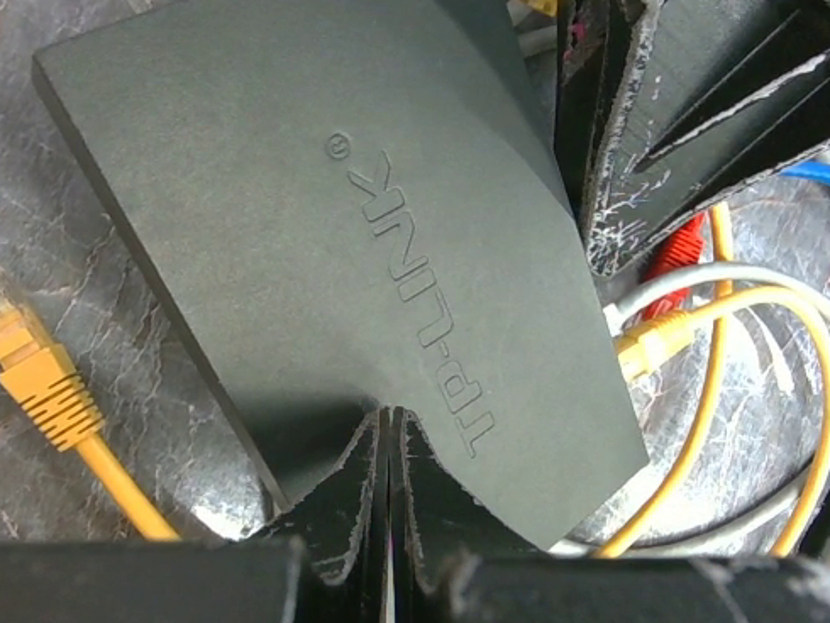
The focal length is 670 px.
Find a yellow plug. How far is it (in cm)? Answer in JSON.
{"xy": [656, 341], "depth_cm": 19.7}
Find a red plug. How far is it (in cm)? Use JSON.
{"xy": [683, 249], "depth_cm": 21.8}
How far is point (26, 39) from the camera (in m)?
0.149
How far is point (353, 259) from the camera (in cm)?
14.5
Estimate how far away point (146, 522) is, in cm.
16.4
